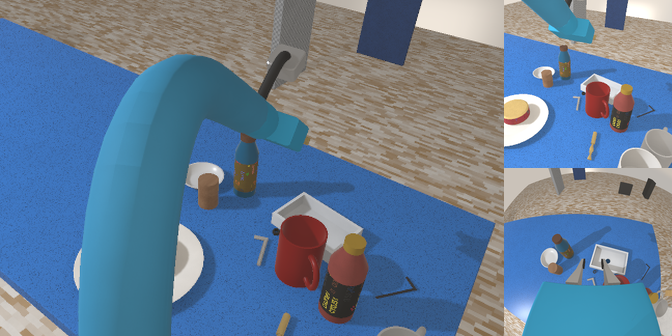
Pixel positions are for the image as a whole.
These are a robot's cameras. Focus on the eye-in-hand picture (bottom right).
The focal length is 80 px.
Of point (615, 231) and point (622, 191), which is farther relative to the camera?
point (622, 191)

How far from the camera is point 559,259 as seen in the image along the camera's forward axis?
0.363 metres

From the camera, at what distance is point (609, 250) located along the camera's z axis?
34.7 centimetres

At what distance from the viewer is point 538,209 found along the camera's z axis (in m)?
1.851

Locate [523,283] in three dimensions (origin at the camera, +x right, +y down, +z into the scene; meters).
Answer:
(-0.338, 0.165, 0.330)

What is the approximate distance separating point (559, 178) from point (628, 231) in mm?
2626

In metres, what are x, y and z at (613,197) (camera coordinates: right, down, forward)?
(0.648, -1.407, 1.801)

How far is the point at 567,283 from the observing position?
76 mm

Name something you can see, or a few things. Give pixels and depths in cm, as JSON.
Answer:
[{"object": "hex key", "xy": [592, 280], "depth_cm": 31.7}, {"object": "bowl", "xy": [548, 257], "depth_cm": 36.7}, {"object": "tray", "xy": [613, 255], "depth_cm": 34.9}, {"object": "bottle", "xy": [562, 246], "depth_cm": 26.0}, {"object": "mug", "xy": [661, 306], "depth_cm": 21.5}, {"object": "cylinder", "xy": [555, 268], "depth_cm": 28.8}]

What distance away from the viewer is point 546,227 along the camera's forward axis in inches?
17.20

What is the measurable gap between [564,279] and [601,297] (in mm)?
308

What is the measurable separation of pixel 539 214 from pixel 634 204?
2.467 m

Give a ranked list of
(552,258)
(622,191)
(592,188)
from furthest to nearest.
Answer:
1. (592,188)
2. (622,191)
3. (552,258)

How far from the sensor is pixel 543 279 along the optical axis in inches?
13.20

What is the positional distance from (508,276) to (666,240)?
2462mm

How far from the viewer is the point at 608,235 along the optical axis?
0.390 metres

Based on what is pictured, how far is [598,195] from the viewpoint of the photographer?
6.108ft

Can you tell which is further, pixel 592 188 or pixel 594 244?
pixel 592 188
